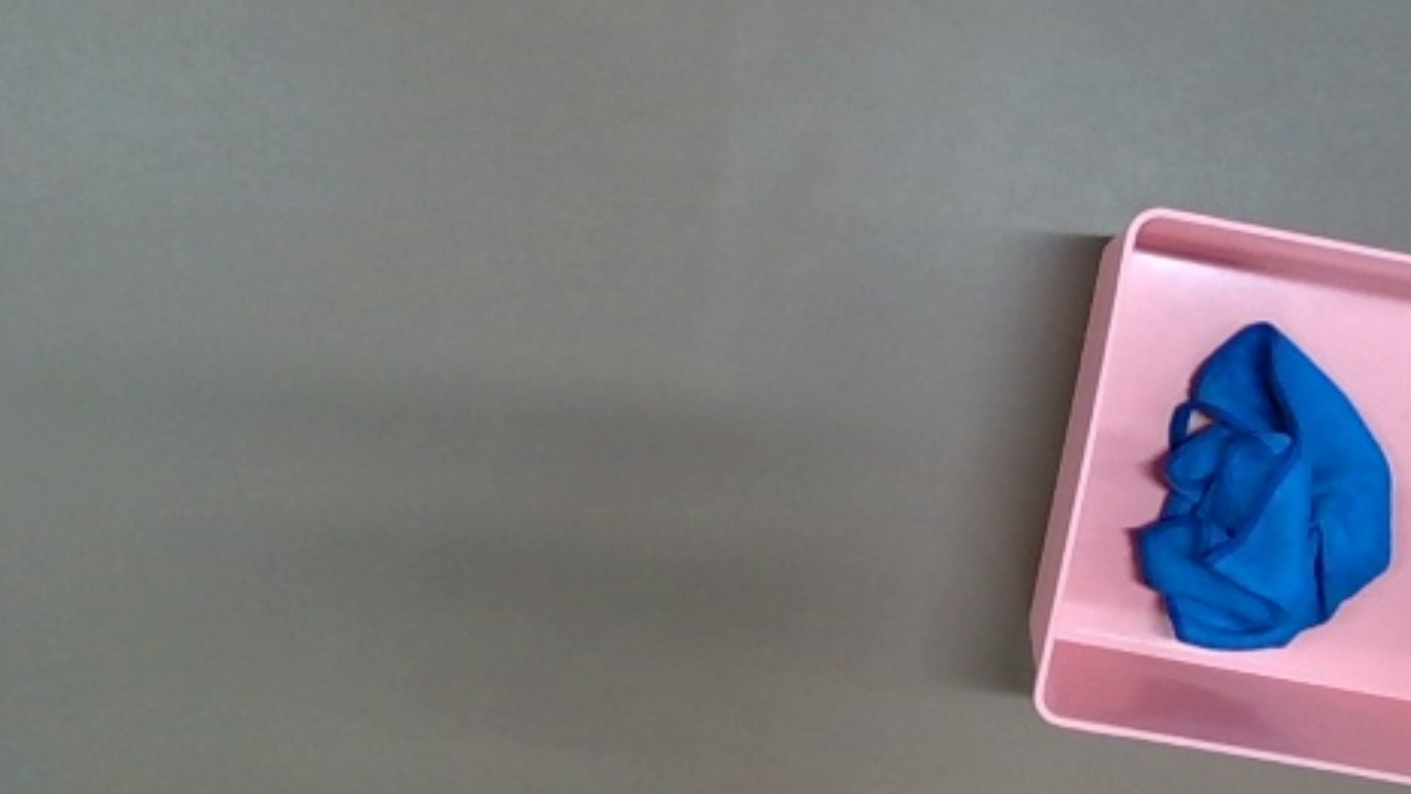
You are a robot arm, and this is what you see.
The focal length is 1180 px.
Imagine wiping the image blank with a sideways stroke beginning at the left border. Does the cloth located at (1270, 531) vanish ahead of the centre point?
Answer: No.
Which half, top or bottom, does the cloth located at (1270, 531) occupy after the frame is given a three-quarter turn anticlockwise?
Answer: Bottom.
